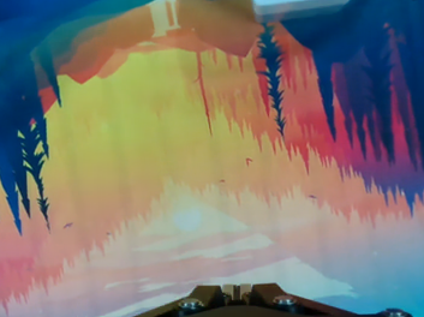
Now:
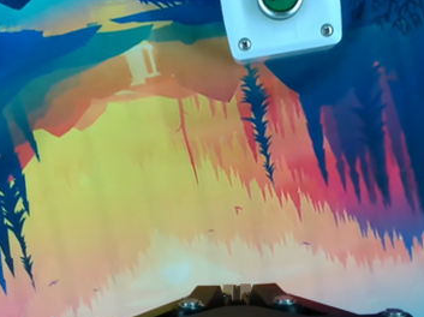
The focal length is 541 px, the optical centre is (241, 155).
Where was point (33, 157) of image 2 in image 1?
[55, 102]
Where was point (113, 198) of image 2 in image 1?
[130, 145]
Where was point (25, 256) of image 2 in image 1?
[42, 198]
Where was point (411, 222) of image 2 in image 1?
[413, 180]
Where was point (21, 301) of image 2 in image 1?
[34, 242]
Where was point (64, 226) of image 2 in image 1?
[81, 170]
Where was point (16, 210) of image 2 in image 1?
[35, 153]
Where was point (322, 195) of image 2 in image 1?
[329, 150]
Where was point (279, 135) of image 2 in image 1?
[291, 90]
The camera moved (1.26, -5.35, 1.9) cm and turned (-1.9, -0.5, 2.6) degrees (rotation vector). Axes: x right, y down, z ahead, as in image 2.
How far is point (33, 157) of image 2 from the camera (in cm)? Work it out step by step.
Same point in image 1: (55, 102)
Lens distortion: small
With the camera's turn undone = (55, 102) rotated by (1.9, 0.5, -2.6) degrees = (57, 92)
Shift in y = 92 - 157 = -65 px
Pixels from centre = 92 - 155 = -63 px
Depth = (focal length · move down - pixels from centre · move ahead) / shift = (541 · (-5.35) - (-63) · 1.9) / (-65) = (-2894.35 - (-119.7)) / (-65) = -2774.65 / (-65) = 42.7 cm
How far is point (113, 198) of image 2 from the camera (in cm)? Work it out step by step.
Same point in image 1: (130, 145)
Lens distortion: small
With the camera's turn undone = (130, 145) rotated by (1.9, 0.5, -2.6) degrees = (134, 132)
Shift in y = 132 - 198 = -66 px
Pixels from centre = 132 - 155 = -23 px
Depth = (focal length · move down - pixels from centre · move ahead) / shift = (541 · (-5.35) - (-23) · 1.9) / (-66) = (-2894.35 - (-43.7)) / (-66) = -2850.65 / (-66) = 43.2 cm
